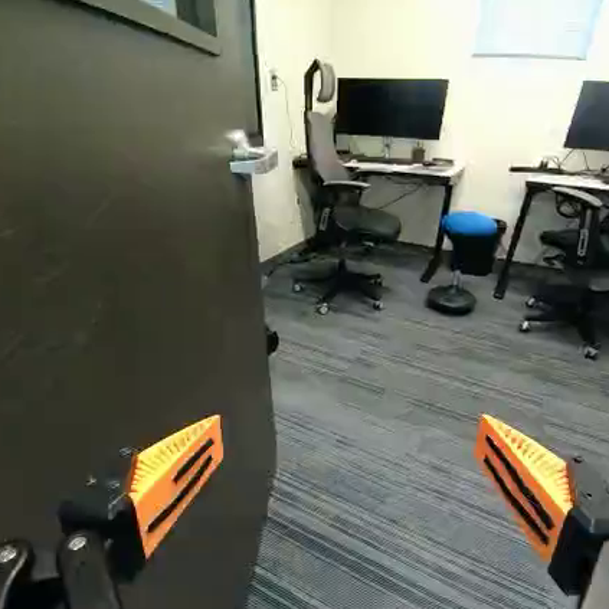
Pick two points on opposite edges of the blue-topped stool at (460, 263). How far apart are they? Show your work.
True size: about 62.7 cm
Edge pixels: (443, 313), (478, 212)
Apparent size = sqrt((478 - 443)^2 + (313 - 212)^2) = 107 px
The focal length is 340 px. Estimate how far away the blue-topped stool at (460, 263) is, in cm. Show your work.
Distance from the camera = focal length * true size / apparent size = 340 * 62.7 / 107 = 199.2 cm
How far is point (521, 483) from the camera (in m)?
0.139
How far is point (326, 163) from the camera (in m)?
1.985
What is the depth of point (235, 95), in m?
0.603
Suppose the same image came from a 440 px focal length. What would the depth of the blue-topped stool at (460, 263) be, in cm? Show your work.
Distance from the camera = focal length * true size / apparent size = 440 * 62.7 / 107 = 257.8 cm
